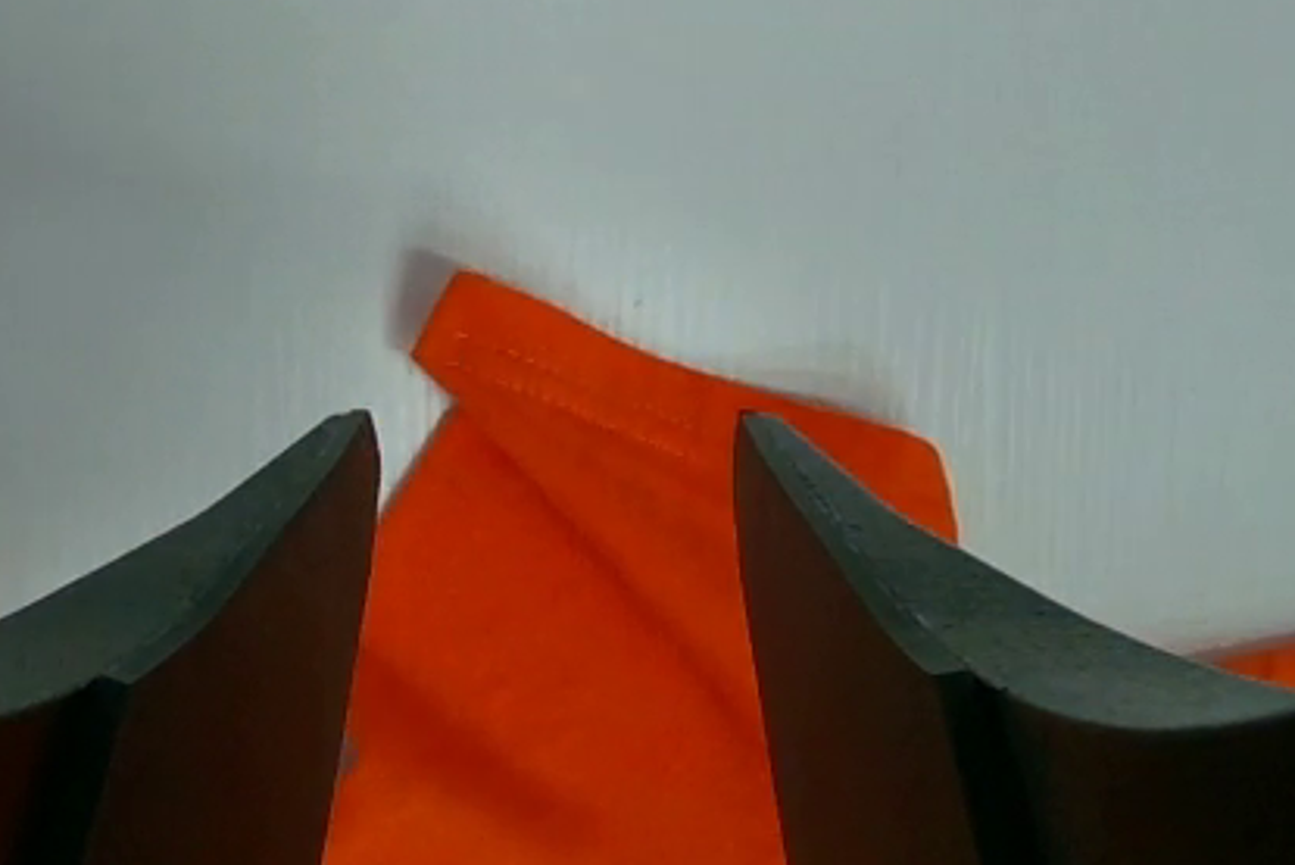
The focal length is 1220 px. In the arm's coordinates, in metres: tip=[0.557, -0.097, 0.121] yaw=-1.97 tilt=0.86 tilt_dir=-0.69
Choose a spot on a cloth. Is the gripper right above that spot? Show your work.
Cloth: pixel (553, 829)
Going straight down, the gripper lands at: (367, 360)
Offset right in the image ≈ 0.039 m
Offset up in the image ≈ -0.102 m
Image right, in the arm's axes = (cos(yaw), sin(yaw)) = (cos(-1.97), sin(-1.97)) = (-0.389, -0.921)
Image up, in the arm's axes = (-sin(yaw), cos(yaw)) = (0.921, -0.389)
Move = offset right × image right + offset up × image up = 0.039 × (-0.389, -0.921) + (-0.102) × (0.921, -0.389) = (-0.109, 0.004) m
Goal = tip + move = (0.557, -0.097) + (-0.109, 0.004) = (0.448, -0.093) m
Distance to move = √((-0.109)² + 0.004²) = 0.109 m
Lined up (within 0.02 m)? 0.109 ≥ 0.02, so no
